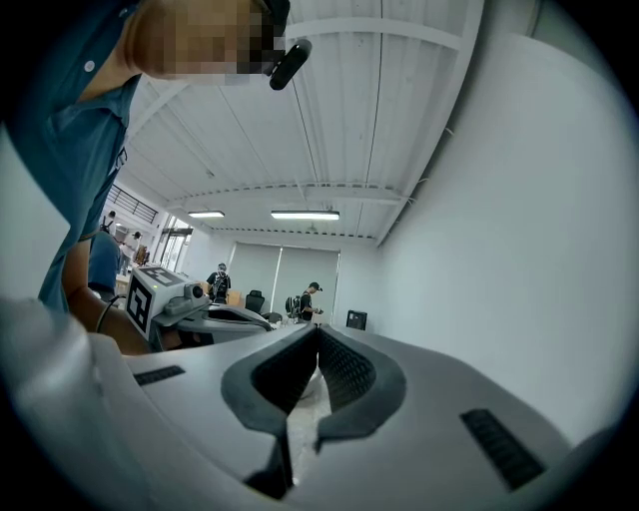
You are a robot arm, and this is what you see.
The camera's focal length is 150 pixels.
(1) Depth estimate for pixel column 437, row 137, please. No need to be exact.
Solution: 3 feet
(2) Which has the larger distance to the camera, pixel column 282, row 292 or pixel column 390, row 157?
Solution: Pixel column 282, row 292
(3) Tell me the distance from the camera to pixel column 299, row 127. No need to be exact.
Solution: 4 feet
(4) What margin of depth does pixel column 386, row 325 have over pixel column 410, row 223? No need to be exact.
Solution: 2 feet
(5) How far is pixel column 386, row 325 located from pixel column 246, row 265? No need to be exact.
Solution: 13 feet
(6) Where along the depth axis is pixel column 246, row 265, counting from the camera? No need to be exact.
Solution: 14 feet
